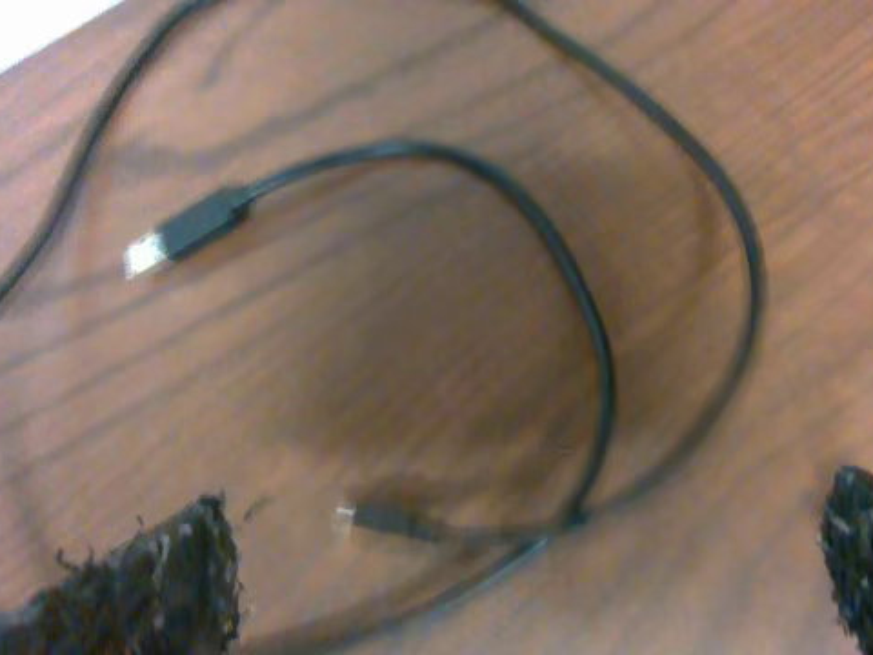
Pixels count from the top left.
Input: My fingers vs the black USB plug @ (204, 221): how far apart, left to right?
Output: Left: 108 millimeters
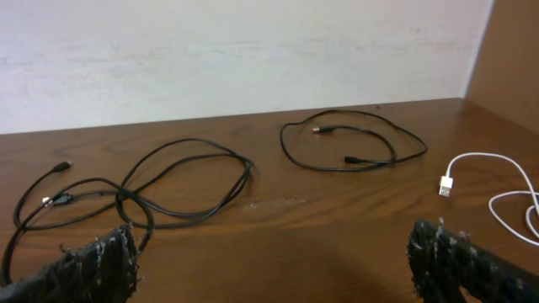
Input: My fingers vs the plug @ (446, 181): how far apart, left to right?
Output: Right: 238 millimeters
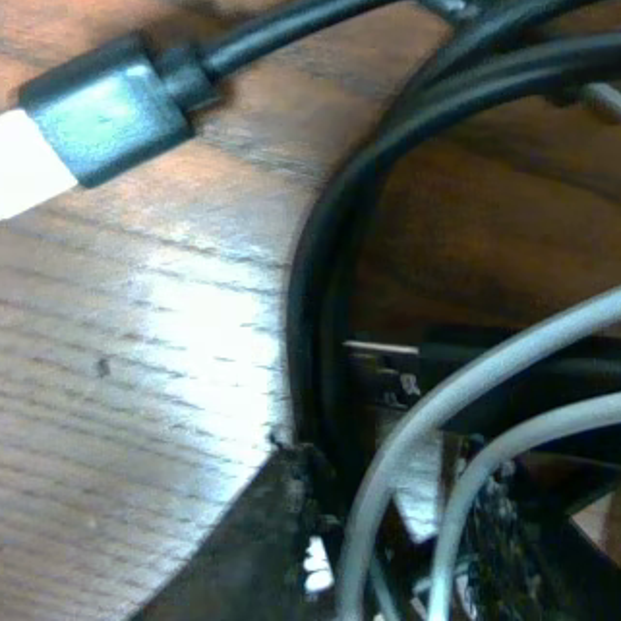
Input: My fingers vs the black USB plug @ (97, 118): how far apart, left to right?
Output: Left: 37 millimeters
